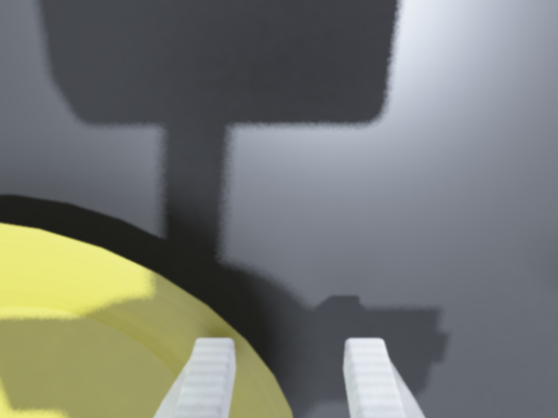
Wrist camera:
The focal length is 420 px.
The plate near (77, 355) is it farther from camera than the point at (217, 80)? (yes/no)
Yes
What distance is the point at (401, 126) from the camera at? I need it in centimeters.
Roughly 9.0 cm from the viewpoint.
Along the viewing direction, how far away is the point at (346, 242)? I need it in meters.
About 0.102 m.
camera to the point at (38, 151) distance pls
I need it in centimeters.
It's about 9.4 cm away.
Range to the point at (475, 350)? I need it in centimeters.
Looks like 11.6 cm.
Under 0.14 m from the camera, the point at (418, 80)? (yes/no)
Yes
